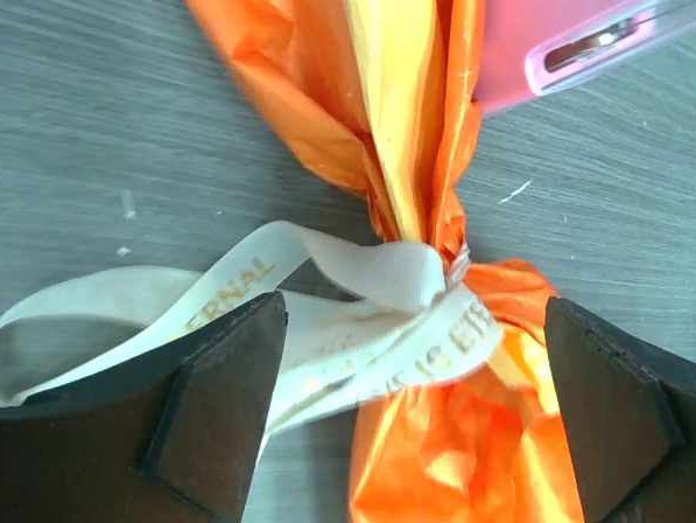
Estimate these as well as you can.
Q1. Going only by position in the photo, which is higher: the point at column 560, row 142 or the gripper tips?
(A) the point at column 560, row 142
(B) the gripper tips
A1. (A)

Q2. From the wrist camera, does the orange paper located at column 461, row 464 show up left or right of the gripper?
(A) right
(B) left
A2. (A)

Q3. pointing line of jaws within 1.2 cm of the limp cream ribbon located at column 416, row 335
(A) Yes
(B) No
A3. (B)

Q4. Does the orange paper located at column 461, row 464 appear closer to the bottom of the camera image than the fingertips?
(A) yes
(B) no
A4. (A)

